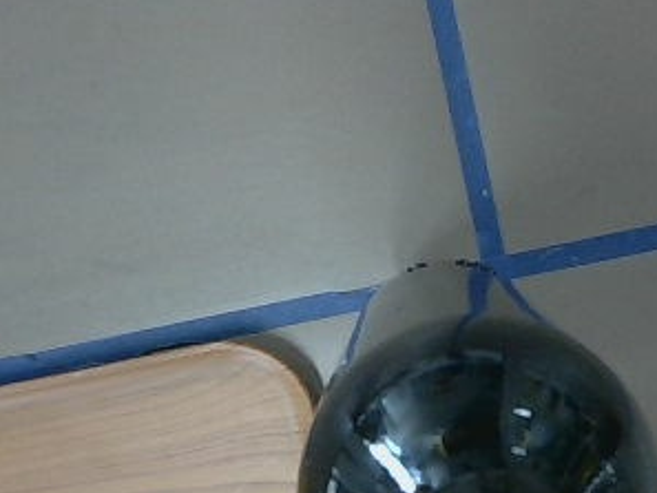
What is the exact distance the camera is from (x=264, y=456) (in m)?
0.418

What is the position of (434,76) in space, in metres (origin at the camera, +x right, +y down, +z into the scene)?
(0.041, -0.066, 0.401)

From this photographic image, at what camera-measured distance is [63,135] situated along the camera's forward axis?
0.423 m

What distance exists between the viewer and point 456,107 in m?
0.400

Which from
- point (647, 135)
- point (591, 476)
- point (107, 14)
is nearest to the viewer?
point (591, 476)

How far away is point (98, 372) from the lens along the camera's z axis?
42.6cm

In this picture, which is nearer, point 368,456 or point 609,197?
point 368,456

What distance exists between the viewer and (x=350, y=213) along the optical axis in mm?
409

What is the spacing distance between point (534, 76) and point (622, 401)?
21.7cm

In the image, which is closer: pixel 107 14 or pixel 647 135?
pixel 647 135

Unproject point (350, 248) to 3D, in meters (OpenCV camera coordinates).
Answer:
(0.009, 0.001, 0.410)

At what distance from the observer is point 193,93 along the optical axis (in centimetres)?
41.4

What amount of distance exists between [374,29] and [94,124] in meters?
0.117

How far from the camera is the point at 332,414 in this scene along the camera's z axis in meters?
0.208

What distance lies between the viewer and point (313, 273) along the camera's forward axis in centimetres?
41.3

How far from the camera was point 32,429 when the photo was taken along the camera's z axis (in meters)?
0.432

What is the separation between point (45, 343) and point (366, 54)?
0.175 metres

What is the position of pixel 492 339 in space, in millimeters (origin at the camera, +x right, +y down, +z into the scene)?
(33, 19, 204)

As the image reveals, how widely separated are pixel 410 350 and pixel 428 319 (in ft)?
0.061

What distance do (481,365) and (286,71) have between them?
235mm

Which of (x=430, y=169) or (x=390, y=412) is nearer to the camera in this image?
(x=390, y=412)

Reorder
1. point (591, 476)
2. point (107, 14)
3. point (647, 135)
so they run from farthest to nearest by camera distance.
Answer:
1. point (107, 14)
2. point (647, 135)
3. point (591, 476)

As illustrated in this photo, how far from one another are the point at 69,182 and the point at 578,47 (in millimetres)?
207
